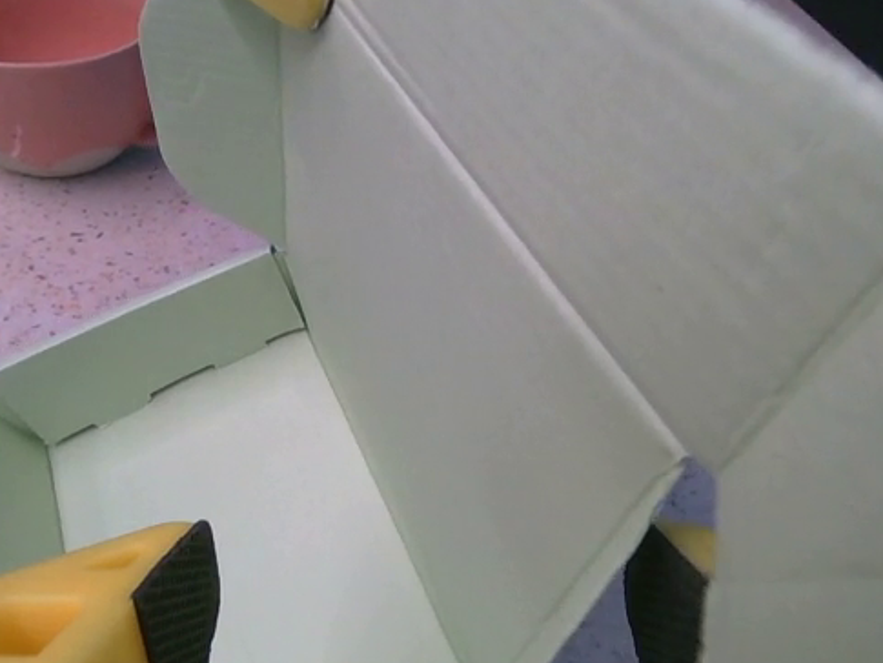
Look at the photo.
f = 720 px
Moving straight along its axis, the tool tip reaches the level of the paper box seen at (374, 396) after 0.088 m.
Horizontally, the paper box seen at (374, 396) is offset from the gripper to the left.
